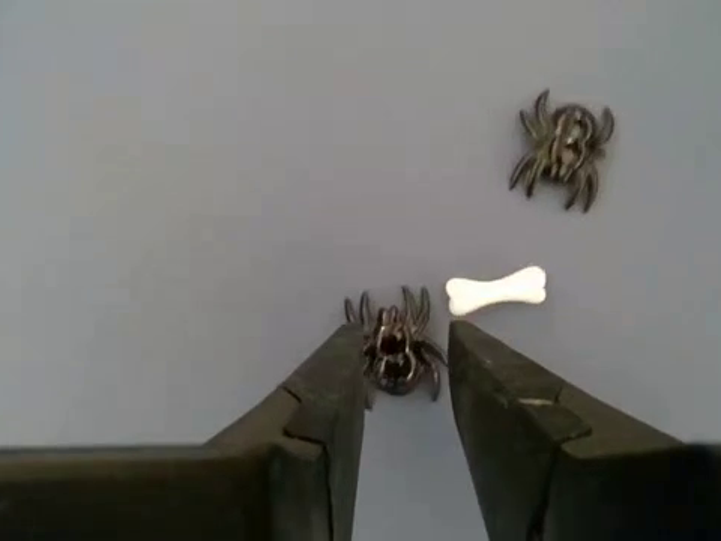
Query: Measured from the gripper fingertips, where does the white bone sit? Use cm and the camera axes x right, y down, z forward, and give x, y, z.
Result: 2.6, -1.3, 1.7
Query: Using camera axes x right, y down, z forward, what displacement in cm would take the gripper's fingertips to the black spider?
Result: -0.1, 0.0, 1.6
